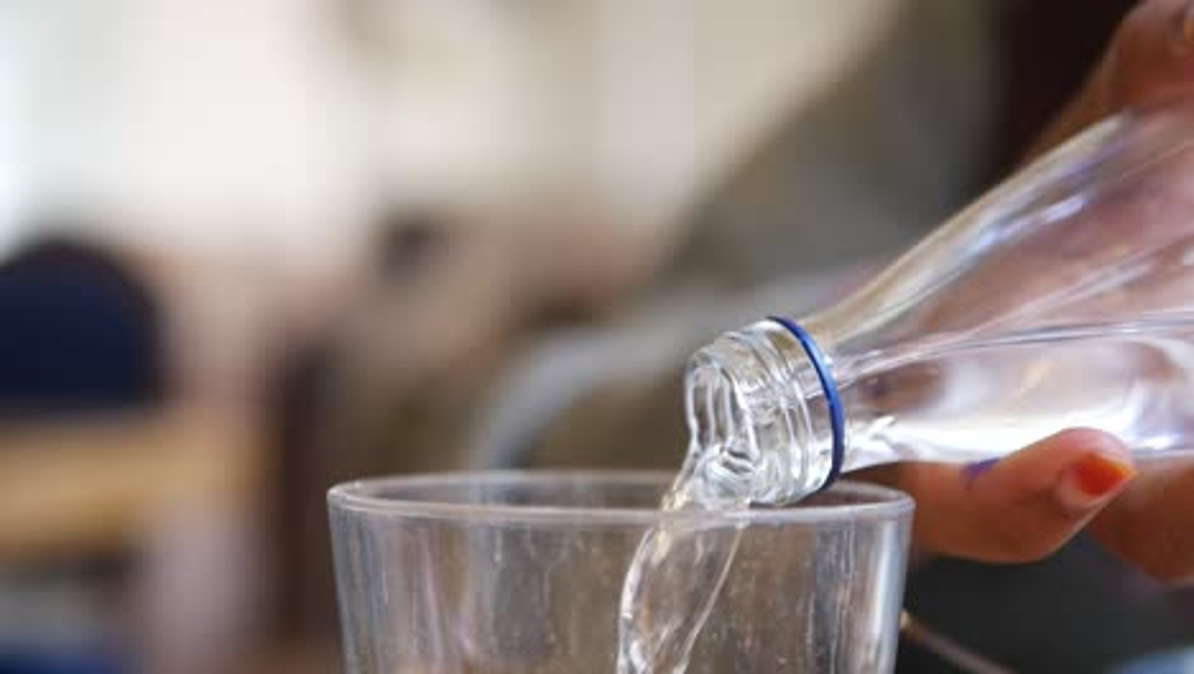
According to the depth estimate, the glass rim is 38.1 cm from the camera.
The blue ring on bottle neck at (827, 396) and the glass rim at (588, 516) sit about 4.4 cm from each other.
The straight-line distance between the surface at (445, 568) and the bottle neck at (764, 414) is 5.5 cm.
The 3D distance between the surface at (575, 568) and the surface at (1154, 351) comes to 10.5 cm.
